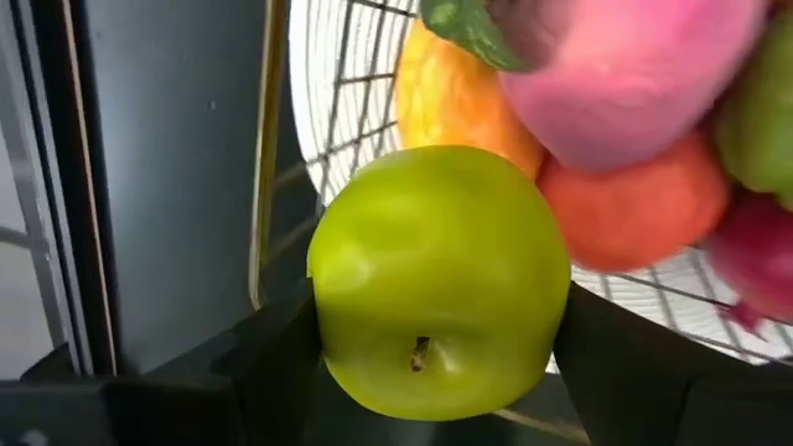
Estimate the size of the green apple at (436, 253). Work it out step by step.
Physical span ≈ 6.6 cm
Endpoints: (417, 149), (466, 416)
Span in pixels = sqrt((466 - 417)^2 + (416 - 149)^2) = 271 px
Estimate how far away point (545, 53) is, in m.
0.117
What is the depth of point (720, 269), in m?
0.178
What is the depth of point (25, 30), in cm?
22.6
